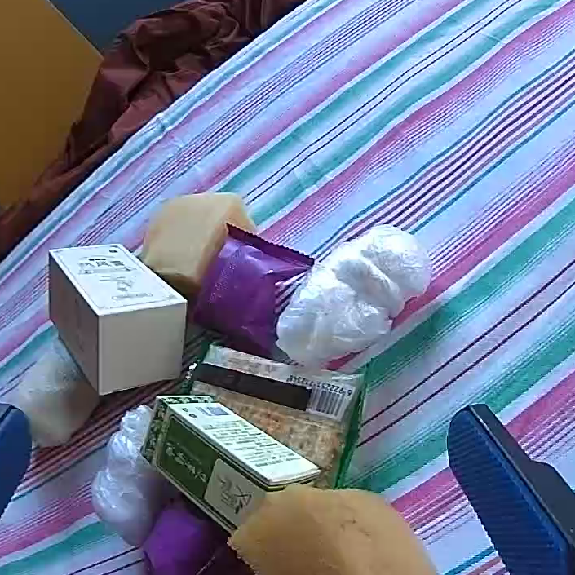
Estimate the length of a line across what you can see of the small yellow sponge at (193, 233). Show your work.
Real size ≈ 6.2 cm
Edge pixels: (157, 274), (229, 193)
Size in the image = √((229 − 157)² + (274 − 193)²) = 108 px
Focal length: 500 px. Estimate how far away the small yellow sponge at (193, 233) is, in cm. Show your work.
Depth = focal length × real size ÷ size in the image = 500 × 6.2 ÷ 108 = 28.7 cm
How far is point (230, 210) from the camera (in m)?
0.281
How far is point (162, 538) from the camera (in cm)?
18.7
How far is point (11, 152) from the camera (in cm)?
93.1
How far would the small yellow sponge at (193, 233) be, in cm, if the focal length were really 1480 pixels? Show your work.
Depth = focal length × real size ÷ size in the image = 1480 × 6.2 ÷ 108 = 85.0 cm
